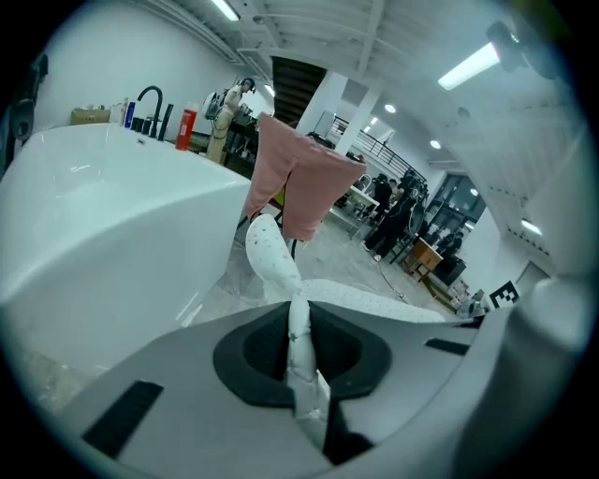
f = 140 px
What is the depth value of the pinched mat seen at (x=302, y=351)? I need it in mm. 83
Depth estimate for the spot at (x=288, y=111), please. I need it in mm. 2995
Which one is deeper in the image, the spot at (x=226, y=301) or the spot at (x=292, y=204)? spot at (x=292, y=204)
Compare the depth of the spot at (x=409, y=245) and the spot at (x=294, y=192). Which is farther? spot at (x=409, y=245)
